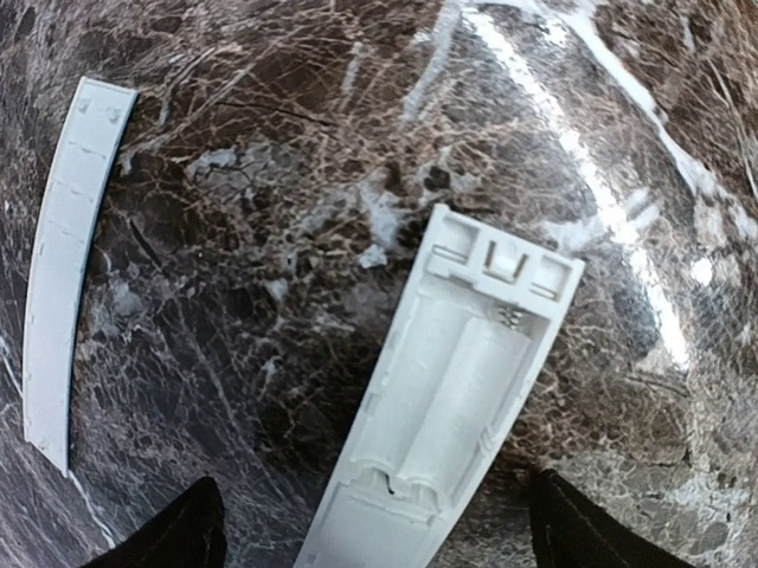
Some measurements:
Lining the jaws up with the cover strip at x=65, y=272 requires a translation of 4.0 inches left and 1.9 inches up.
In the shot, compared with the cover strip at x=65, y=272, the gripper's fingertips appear lower.
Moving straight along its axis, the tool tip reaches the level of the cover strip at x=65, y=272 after 1.4 inches.
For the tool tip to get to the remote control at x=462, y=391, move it 0.6 inches right, 1.4 inches up and 0.0 inches back.
